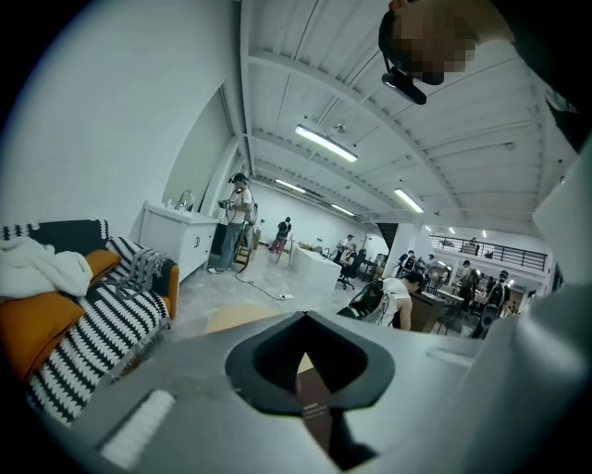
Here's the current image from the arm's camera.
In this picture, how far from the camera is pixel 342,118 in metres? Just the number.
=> 1.67
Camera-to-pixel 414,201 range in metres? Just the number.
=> 2.67
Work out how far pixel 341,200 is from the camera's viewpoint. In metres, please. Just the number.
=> 4.45
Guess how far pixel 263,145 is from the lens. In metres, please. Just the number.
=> 3.12
